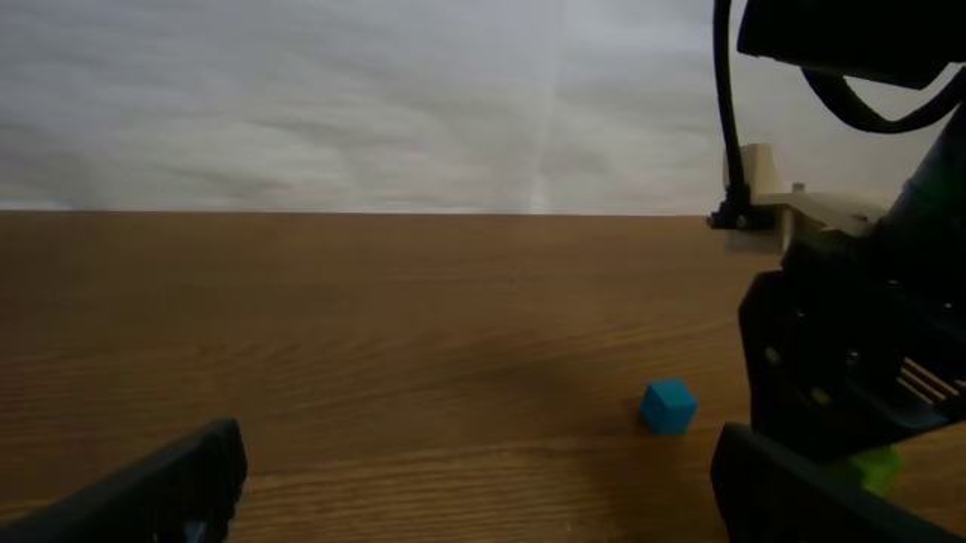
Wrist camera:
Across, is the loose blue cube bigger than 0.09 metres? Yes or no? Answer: No
